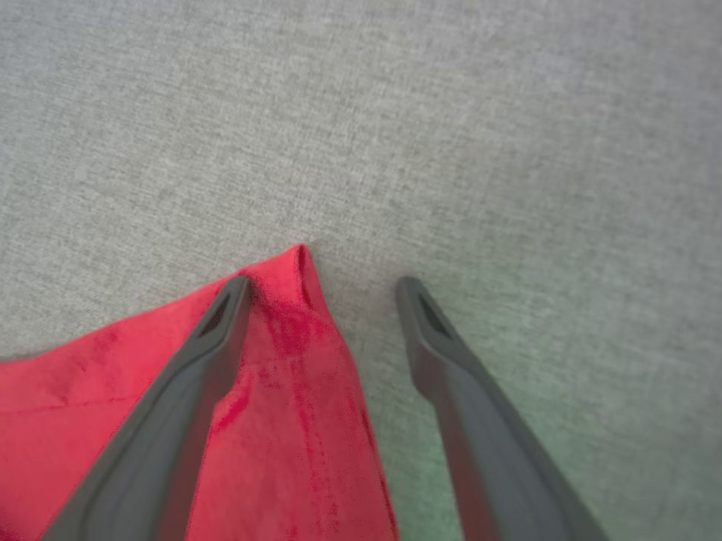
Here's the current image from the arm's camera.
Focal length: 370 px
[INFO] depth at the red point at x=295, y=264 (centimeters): 9.7
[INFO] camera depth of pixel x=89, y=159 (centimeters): 10.6
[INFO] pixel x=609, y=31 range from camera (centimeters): 10.8
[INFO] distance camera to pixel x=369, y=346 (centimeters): 10.1
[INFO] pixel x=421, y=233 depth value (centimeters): 10.3
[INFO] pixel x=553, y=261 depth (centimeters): 10.2
